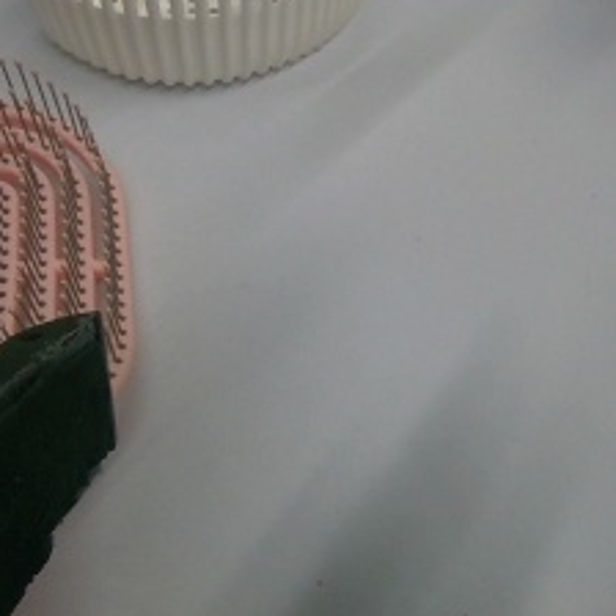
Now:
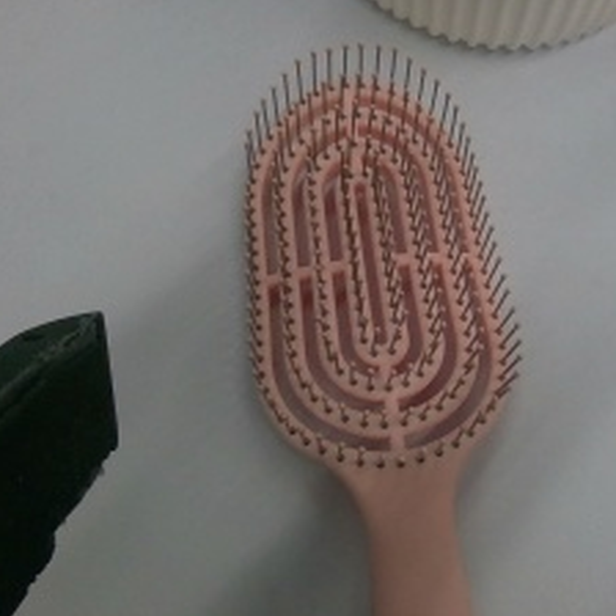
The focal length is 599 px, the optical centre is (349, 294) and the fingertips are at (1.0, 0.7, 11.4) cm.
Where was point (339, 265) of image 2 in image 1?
out of view
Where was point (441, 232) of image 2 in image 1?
[74, 239]
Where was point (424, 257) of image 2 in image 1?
[51, 263]
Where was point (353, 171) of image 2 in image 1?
out of view
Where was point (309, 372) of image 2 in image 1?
out of view
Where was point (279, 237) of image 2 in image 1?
out of view
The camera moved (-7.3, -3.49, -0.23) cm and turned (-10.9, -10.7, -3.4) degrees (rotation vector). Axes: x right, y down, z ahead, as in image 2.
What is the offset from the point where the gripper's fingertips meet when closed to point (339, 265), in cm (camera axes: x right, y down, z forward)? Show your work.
In image 1: out of view, so can't triangulate
Estimated depth: about 17.6 cm
Right of the camera = (x - centre x) * depth / focal length = (339 - 349) * 17.6 / 599 = -0.3 cm
Down from the camera = (y - centre y) * depth / focal length = (265 - 294) * 17.6 / 599 = -0.9 cm
From the fingertips = (right, down, depth) - fingertips = (-0.3, -0.9, 17.6) - (1.0, 0.7, 11.4) = (-1.3, -1.6, 6.2) cm
Is that point where the fingertips would close? no
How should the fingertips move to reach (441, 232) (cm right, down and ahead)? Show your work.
In image 1: (74, 239)
Lens distortion: small
Corrected for the turn = (74, 239) rotated by (10.9, 10.7, 3.4) degrees = (200, 115)
Parallax in x = 200 - 441 = -241 px
Pixels from centre = 200 - 349 = -149 px
Depth = (focal length * move right - pixels from centre * move ahead) / parallax = (599 * (-7.3) - (-149) * (-0.23)) / (-241) = (-4372.7 - 34.27) / (-241) = -4406.97 / (-241) = 18.3 cm
Right of the camera = (x - centre x) * depth / focal length = (441 - 349) * 18.3 / 599 = 2.8 cm
Down from the camera = (y - centre y) * depth / focal length = (232 - 294) * 18.3 / 599 = -1.9 cm
From the fingertips = (right, down, depth) - fingertips = (2.8, -1.9, 18.3) - (1.0, 0.7, 11.4) = (1.8, -2.6, 6.9) cm
Is that point where the fingertips would close? no
